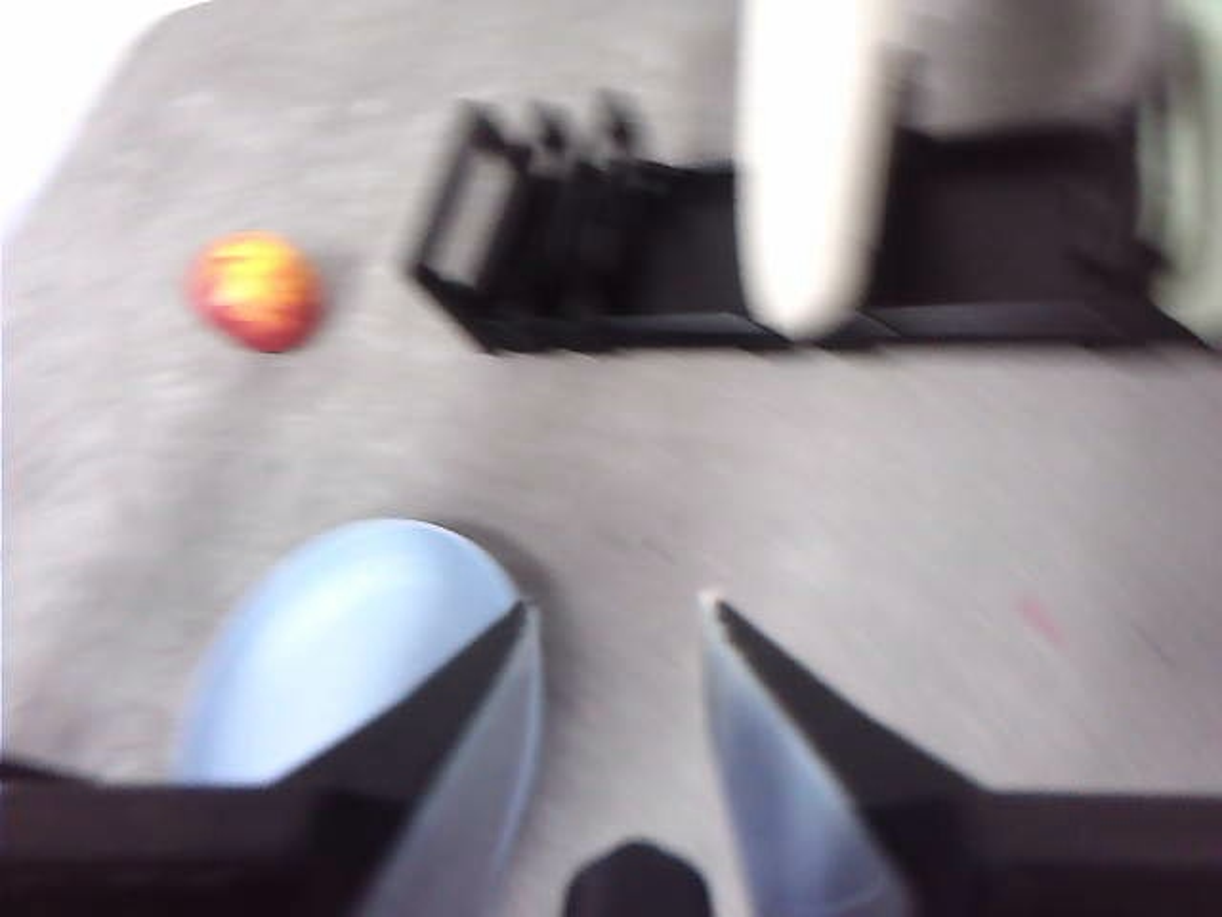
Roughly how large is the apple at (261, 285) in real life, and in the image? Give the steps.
Actual span ≈ 7.3 cm
Endpoints: (228, 336), (290, 242)
Apparent span = √((290 − 228)² + (336 − 242)²) = 113 px
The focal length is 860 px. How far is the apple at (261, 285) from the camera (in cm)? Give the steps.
Distance from the camera = focal length × actual span / apparent span = 860 × 7.3 / 113 = 55.6 cm
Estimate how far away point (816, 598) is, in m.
0.361
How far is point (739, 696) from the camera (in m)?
0.100
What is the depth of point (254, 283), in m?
0.530
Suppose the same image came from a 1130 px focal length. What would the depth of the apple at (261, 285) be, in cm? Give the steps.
Distance from the camera = focal length × actual span / apparent span = 1130 × 7.3 / 113 = 73.0 cm
